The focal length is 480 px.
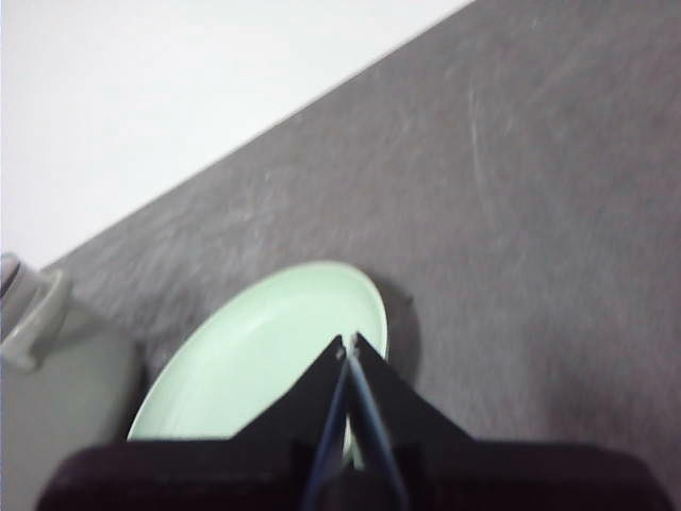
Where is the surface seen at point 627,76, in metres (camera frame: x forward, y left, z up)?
(0.350, -0.202, 0.129)

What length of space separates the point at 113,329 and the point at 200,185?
418 millimetres

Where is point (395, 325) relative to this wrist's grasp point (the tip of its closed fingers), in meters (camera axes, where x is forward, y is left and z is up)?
(0.169, -0.029, -0.019)

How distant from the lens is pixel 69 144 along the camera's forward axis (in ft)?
2.63

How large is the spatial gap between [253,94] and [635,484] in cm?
78.1

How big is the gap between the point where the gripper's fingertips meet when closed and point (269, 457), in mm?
79

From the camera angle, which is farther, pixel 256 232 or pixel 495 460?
pixel 256 232

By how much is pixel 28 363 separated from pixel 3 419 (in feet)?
0.12

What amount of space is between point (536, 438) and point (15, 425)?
0.970 feet

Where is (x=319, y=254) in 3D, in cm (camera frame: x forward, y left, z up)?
(41.4, 2.5, -0.1)

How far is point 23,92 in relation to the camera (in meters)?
0.75

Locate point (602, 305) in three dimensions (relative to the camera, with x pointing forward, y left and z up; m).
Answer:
(0.234, -0.123, -0.025)

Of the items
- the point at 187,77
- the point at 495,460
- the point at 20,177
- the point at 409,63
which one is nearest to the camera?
the point at 495,460

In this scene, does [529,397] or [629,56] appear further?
[629,56]

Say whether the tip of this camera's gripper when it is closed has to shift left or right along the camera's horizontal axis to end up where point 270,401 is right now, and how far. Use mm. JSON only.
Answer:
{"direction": "left", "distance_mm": 50}

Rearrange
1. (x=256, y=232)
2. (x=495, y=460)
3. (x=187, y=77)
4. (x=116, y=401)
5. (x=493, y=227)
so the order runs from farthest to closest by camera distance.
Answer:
(x=187, y=77) > (x=256, y=232) > (x=116, y=401) > (x=493, y=227) > (x=495, y=460)

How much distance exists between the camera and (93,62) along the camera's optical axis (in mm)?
726

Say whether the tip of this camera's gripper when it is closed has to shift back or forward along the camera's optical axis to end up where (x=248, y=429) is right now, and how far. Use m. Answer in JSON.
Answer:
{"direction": "back", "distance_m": 0.052}

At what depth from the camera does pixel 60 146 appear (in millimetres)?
805

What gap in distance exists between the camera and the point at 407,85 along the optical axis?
0.58 meters

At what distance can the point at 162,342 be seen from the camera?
1.501 ft

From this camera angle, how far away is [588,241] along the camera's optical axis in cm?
26.5

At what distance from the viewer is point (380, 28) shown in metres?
0.70

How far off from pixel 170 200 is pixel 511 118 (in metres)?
0.59

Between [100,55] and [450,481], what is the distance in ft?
2.74

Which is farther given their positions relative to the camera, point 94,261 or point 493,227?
point 94,261

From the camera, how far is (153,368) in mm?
427
